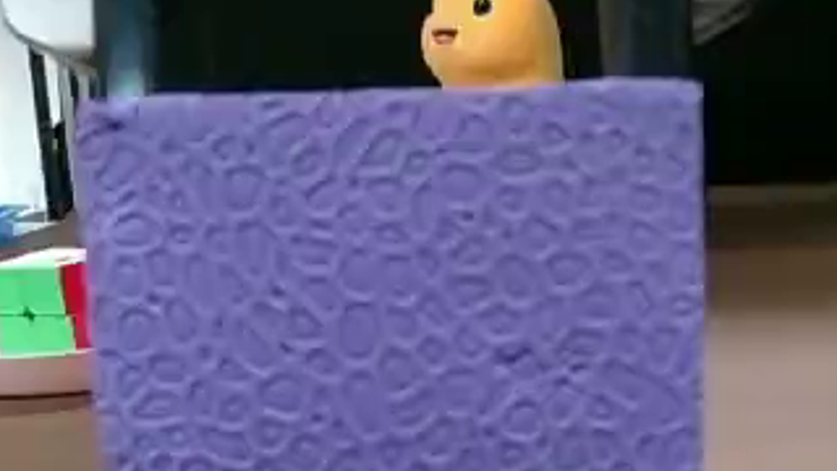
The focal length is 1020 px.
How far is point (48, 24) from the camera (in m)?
0.12
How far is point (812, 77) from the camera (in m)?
1.32
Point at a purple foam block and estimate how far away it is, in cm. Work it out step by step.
Pixel: (396, 320)
Endpoints: (96, 403), (700, 386)
Size in pixels = √((700 − 96)² + (403 − 386)²) = 604 px
True size ≈ 5.7 cm
Depth = focal length × true size ÷ size in pixels = 1020 × 5.7 ÷ 604 = 9.6 cm
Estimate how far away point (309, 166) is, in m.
0.09
